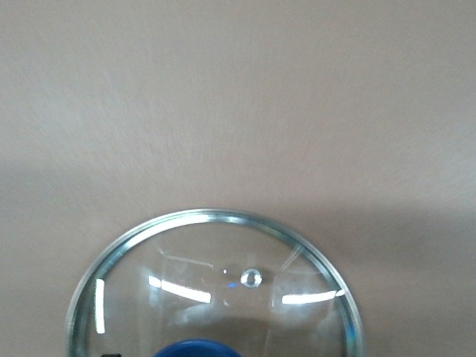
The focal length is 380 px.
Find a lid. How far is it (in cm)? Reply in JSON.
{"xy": [233, 323], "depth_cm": 22.7}
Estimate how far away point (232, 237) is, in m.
0.220
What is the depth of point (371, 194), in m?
0.217
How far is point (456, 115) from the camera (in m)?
0.210
